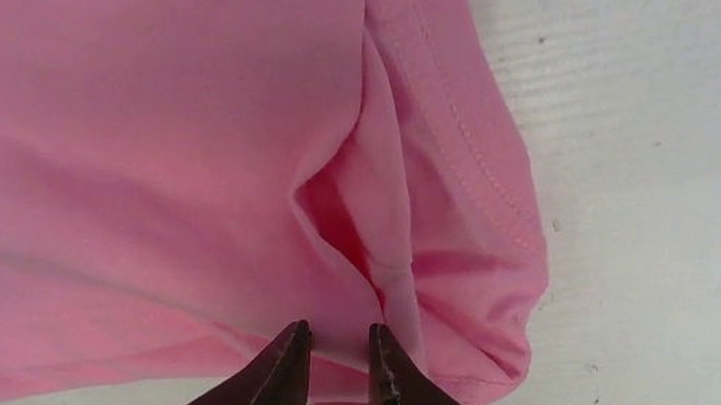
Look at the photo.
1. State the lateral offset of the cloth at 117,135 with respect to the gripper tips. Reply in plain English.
The left/right displacement of the cloth at 117,135 relative to the tool tip is 6.3 cm to the left.
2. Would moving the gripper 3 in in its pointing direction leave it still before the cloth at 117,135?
no
